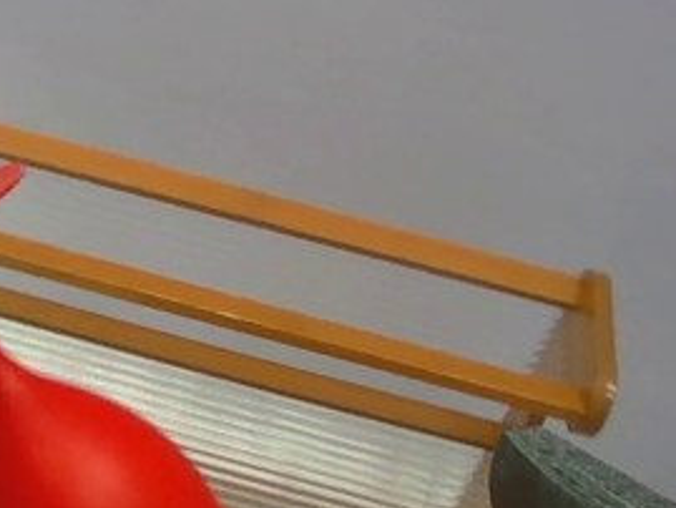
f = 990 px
<question>depth of the spot at [418, 443] relative to the spot at [332, 328], how much more
Give it in inches. Number only.</question>
<answer>5.7</answer>
<question>What's the camera depth reading for the spot at [86, 494] in inches? Number only.</question>
<answer>11.1</answer>
<question>How far back from the lens is the spot at [443, 26] in inches? Number only.</question>
<answer>25.0</answer>
<question>Distance of the spot at [443, 26] relative to the spot at [584, 373] in inches? Number only.</question>
<answer>9.5</answer>
<question>Depth reading at the spot at [584, 373] in inches? Number only.</question>
<answer>20.4</answer>
